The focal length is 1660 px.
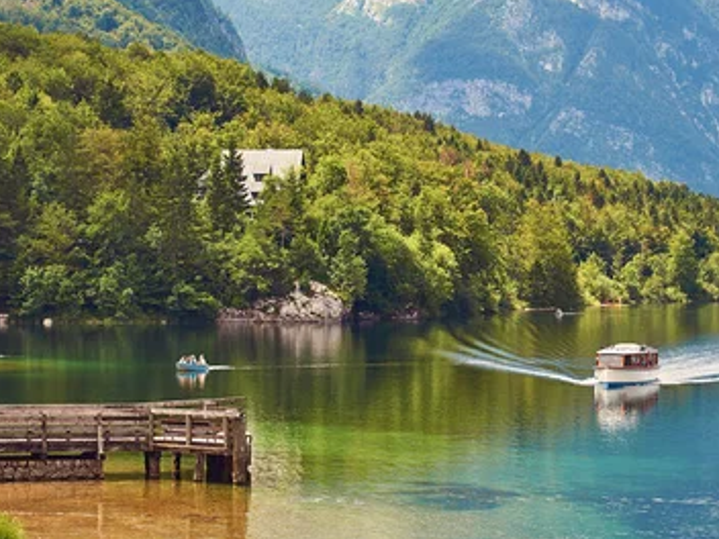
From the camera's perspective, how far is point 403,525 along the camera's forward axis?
215 ft

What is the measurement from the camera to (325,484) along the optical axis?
2954 inches

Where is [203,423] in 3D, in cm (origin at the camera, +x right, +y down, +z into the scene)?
(-686, 678, 7339)

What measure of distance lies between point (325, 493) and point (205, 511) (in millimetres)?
7413

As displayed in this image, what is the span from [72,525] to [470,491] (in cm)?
1935

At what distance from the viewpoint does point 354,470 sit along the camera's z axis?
3132 inches

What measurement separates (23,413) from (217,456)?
8678 millimetres

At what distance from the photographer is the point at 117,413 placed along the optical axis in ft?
241

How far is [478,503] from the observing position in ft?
234

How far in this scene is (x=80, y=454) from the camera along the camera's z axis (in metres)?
72.7

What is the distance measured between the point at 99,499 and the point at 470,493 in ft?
54.0

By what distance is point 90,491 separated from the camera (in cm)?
7024

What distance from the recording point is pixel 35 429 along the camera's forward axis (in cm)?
7270

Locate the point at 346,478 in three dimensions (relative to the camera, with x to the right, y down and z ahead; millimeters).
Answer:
(-610, 9686, 77002)

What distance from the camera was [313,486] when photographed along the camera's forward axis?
2928 inches

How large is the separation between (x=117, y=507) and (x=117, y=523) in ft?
10.1

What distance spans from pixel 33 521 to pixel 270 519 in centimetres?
918

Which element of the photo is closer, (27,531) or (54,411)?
(27,531)

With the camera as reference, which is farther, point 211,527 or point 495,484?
point 495,484

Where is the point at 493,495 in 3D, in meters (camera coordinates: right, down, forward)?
(5.92, 9.98, 73.40)
